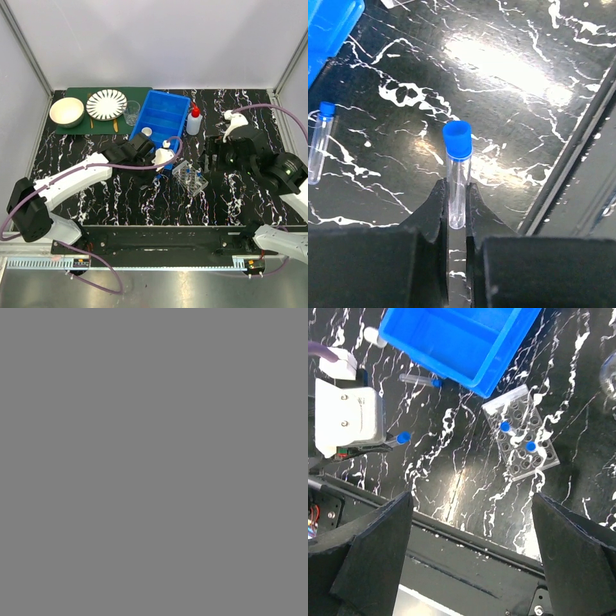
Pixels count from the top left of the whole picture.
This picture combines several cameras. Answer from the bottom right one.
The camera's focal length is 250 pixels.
The lateral correction needed for the rack @ column 521, row 433 is to the right.
Along the tool axis, the rack @ column 521, row 433 sits beyond the tool tip by 227 millimeters.
